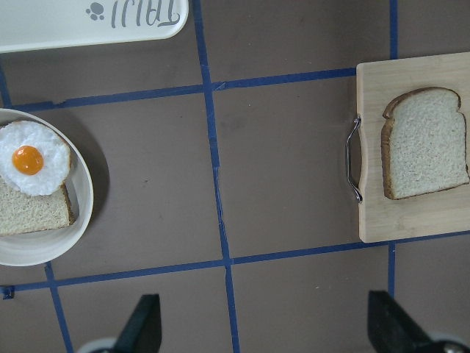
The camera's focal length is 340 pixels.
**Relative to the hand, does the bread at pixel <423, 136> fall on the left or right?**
For the bread at pixel <423, 136>, it's right.

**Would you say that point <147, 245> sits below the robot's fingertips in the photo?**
No.

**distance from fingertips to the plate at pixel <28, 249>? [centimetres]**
approx 40.7 centimetres

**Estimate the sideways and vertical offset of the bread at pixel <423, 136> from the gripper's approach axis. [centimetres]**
You'd move 22.2 centimetres to the right and 7.8 centimetres up.

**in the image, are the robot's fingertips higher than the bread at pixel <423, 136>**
No.

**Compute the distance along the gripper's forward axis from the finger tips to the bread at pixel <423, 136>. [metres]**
Roughly 0.280 metres.

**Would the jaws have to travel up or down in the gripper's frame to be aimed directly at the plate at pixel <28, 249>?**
For pointing at the plate at pixel <28, 249>, the required vertical shift in the gripper's frame is down.

